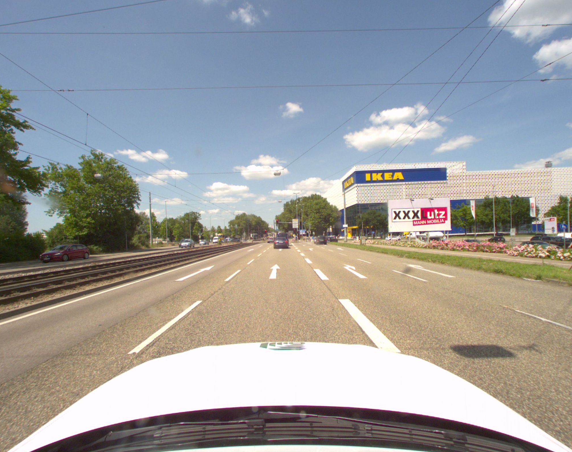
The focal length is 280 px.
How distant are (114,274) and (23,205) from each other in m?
25.7

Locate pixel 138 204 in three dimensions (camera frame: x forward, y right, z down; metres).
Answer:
(46.74, -25.08, -3.64)

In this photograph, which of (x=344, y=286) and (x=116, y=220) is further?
(x=116, y=220)

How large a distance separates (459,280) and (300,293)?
5.56 m

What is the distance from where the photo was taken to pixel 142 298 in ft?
23.3

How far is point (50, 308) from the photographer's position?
19.9 feet

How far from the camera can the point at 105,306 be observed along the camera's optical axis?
618cm

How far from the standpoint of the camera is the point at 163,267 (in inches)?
598

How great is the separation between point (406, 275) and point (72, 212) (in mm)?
40787

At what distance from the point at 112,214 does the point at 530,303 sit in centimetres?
4416

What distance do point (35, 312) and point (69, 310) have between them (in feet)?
2.04

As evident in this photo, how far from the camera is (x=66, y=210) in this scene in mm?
34496

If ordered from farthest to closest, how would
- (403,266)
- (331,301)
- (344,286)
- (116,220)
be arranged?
(116,220) > (403,266) > (344,286) > (331,301)

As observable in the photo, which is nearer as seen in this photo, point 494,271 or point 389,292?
point 389,292

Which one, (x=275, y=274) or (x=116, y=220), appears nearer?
(x=275, y=274)

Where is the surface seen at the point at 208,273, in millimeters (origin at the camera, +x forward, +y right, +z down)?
(11521, -3269, 2006)

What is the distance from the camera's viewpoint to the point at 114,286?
892 centimetres

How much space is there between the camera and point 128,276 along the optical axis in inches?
443

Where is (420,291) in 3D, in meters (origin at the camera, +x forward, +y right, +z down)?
(7.38, 3.56, 1.73)

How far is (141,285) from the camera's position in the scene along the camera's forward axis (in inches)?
356

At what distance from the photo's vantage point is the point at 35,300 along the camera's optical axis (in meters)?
7.14

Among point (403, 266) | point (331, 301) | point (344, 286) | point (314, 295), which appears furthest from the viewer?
point (403, 266)

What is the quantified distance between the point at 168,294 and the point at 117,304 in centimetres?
137
